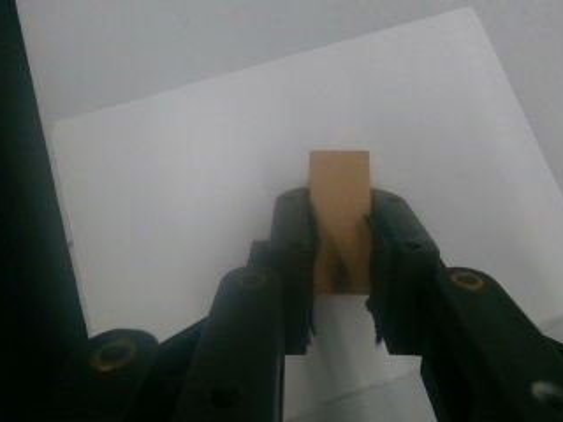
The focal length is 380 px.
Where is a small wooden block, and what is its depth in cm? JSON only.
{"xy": [338, 167], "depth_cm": 9.3}
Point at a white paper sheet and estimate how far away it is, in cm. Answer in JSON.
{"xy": [178, 162], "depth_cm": 11.9}
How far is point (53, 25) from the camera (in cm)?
12.9
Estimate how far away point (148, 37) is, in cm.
12.8
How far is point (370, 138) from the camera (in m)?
0.120
